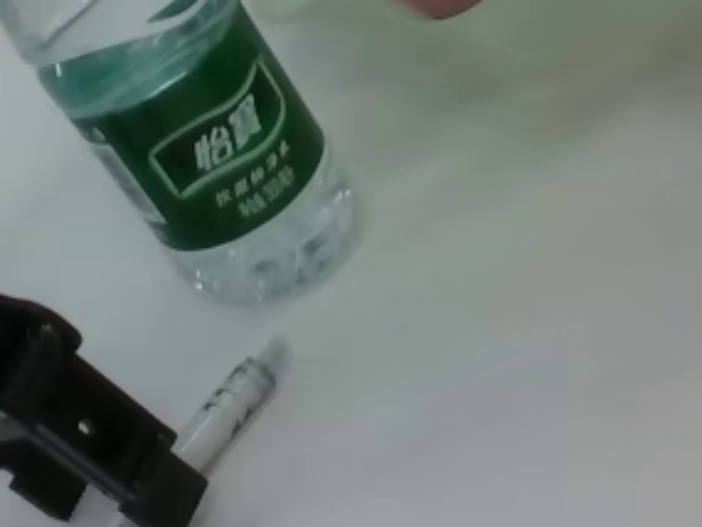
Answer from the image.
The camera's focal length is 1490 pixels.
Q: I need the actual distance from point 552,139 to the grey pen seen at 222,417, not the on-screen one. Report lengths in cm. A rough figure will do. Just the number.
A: 13
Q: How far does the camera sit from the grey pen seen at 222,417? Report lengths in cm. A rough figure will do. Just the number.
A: 41
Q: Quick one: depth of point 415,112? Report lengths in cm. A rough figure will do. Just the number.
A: 48
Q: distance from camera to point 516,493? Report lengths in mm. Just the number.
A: 350
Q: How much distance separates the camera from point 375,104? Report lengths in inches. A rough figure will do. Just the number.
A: 20
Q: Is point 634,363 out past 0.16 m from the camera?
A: yes
